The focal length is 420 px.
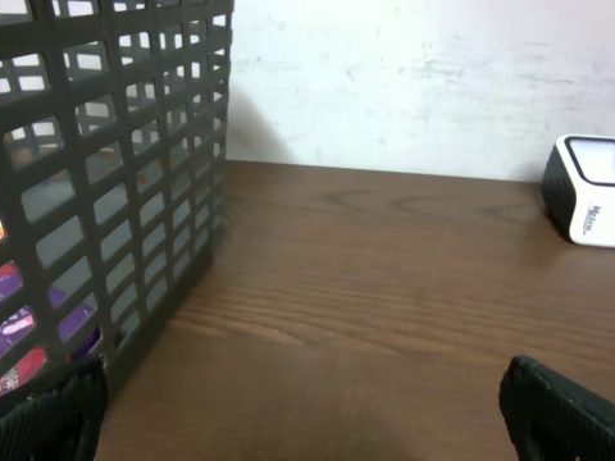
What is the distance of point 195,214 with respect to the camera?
341 millimetres

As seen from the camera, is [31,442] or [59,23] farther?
[59,23]

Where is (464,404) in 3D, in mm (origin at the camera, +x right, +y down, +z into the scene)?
(104, 115, 276)

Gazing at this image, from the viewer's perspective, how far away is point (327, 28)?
1.673 ft

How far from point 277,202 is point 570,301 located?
1.042ft

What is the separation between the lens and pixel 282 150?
1.958ft

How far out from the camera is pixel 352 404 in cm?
27.3

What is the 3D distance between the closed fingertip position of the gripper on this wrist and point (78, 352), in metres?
0.19

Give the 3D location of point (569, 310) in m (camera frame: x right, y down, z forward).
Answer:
(0.226, 0.069, 0.360)

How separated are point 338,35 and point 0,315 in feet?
1.55

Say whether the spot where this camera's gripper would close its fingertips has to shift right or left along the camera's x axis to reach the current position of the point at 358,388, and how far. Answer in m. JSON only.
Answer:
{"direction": "right", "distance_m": 0.037}

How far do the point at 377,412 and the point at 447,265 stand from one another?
189 millimetres

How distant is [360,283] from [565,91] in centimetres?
38.2

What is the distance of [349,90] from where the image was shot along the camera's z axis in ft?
1.79

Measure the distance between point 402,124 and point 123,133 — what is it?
422mm

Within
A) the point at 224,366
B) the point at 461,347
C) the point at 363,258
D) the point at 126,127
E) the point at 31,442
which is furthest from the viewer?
the point at 363,258

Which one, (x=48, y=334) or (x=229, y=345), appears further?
(x=229, y=345)

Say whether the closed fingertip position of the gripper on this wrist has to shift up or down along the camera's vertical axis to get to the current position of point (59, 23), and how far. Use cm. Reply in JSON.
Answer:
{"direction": "up", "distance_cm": 11.4}

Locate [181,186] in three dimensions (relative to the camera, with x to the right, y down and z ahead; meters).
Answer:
(-0.099, -0.035, 0.325)

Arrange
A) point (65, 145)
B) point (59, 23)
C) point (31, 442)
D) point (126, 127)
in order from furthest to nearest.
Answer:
point (126, 127), point (65, 145), point (59, 23), point (31, 442)

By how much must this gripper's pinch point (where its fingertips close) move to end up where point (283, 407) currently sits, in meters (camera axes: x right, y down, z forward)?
(-0.013, 0.081, 0.172)

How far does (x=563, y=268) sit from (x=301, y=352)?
0.28 meters

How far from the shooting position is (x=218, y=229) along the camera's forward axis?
0.44 metres

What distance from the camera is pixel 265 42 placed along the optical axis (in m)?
0.52

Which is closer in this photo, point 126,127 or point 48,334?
point 48,334

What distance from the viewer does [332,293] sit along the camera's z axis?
366mm

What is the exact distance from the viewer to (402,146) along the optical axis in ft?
1.90
